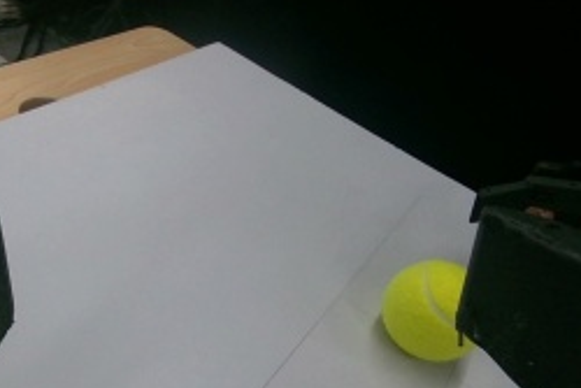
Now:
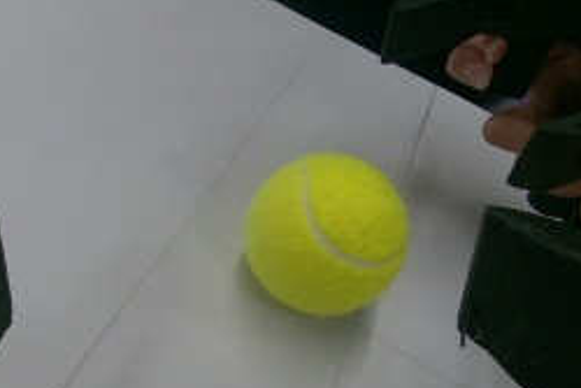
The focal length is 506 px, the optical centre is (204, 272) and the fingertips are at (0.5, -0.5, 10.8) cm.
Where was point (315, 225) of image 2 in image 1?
[431, 301]
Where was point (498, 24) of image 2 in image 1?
[547, 204]
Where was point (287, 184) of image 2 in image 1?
[413, 276]
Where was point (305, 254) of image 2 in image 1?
[424, 317]
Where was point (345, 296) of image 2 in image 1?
[446, 346]
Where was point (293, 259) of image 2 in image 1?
[416, 319]
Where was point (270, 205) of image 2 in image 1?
[402, 287]
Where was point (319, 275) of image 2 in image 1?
[431, 330]
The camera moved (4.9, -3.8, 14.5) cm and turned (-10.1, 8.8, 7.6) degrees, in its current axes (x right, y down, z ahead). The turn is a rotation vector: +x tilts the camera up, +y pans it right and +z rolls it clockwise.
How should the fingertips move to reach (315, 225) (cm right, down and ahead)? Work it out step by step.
Same point in image 1: (431, 301)
Lens distortion: small
Corrected for the turn = (431, 301) rotated by (10.1, -8.8, -7.6) degrees = (341, 188)
Disparity in y = 188 - 225 = -37 px
Pixels from centre = 188 - 272 = -84 px
Depth = (focal length × move down - pixels from centre × move ahead) / disparity = (506 × (-3.8) - (-84) × 14.5) / (-37) = (-1922.8 - (-1218)) / (-37) = -704.8 / (-37) = 19.0 cm
Right of the camera = (x - centre x) × depth / focal length = (315 - 204) × 19.0 / 506 = 4.2 cm
Down from the camera = (y - centre y) × depth / focal length = (225 - 272) × 19.0 / 506 = -1.8 cm
From the fingertips = (right, down, depth) - fingertips = (4.2, -1.8, 19.0) - (0.5, -0.5, 10.8) = (3.7, -1.3, 8.2) cm
Is that point where the fingertips would close? no
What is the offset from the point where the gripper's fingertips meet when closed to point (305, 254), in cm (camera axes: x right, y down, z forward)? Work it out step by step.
Same point in image 1: (424, 317)
Lens distortion: small
Corrected for the turn = (424, 317) rotated by (10.1, -8.8, -7.6) degrees = (336, 205)
Disparity in y = 205 - 254 = -49 px
Pixels from centre = 205 - 272 = -67 px
Depth = (focal length × move down - pixels from centre × move ahead) / disparity = (506 × (-3.8) - (-67) × 14.5) / (-49) = (-1922.8 - (-971.5)) / (-49) = -951.3 / (-49) = 19.4 cm
Right of the camera = (x - centre x) × depth / focal length = (305 - 204) × 19.4 / 506 = 3.9 cm
Down from the camera = (y - centre y) × depth / focal length = (254 - 272) × 19.4 / 506 = -0.7 cm
From the fingertips = (right, down, depth) - fingertips = (3.9, -0.7, 19.4) - (0.5, -0.5, 10.8) = (3.4, -0.2, 8.6) cm
Is that point where the fingertips would close? no
